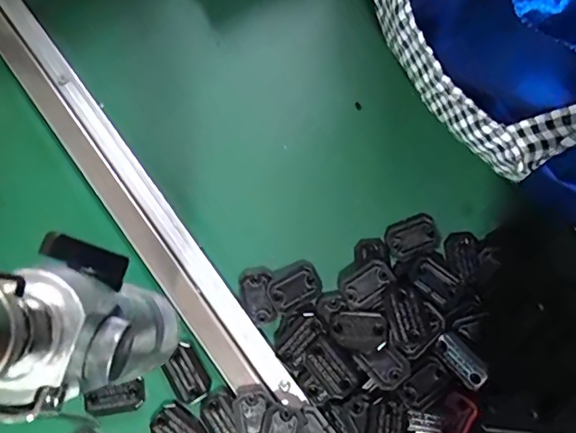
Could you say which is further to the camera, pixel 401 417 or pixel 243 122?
pixel 243 122

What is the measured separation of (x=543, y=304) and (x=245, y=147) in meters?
0.294

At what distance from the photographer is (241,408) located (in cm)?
35.0

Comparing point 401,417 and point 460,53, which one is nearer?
point 460,53

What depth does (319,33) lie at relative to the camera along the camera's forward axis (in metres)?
0.461

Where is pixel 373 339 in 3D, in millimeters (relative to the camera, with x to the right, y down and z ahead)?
(61, 88, 352)

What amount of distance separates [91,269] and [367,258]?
0.839 feet

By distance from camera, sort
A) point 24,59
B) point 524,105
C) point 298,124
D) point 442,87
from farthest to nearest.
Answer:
point 298,124 → point 24,59 → point 442,87 → point 524,105

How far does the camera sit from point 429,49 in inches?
11.13

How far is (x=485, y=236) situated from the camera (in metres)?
0.395

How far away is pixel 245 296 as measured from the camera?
374 mm

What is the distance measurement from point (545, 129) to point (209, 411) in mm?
285

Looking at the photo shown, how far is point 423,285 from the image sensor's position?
37.0cm

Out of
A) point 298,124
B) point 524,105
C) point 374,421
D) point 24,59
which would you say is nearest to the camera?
point 524,105

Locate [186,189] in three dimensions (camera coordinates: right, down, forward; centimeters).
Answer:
(-9.7, -2.6, 47.2)

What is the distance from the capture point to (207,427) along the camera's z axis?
0.355 m

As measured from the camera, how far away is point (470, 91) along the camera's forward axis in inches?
10.87

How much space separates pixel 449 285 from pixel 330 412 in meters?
0.129

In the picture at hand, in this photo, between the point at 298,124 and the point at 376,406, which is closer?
the point at 376,406

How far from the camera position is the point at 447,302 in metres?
0.368

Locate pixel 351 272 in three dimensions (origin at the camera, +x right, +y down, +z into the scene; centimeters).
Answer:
(4.9, 4.4, 38.3)

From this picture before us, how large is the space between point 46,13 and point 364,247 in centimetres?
34.2
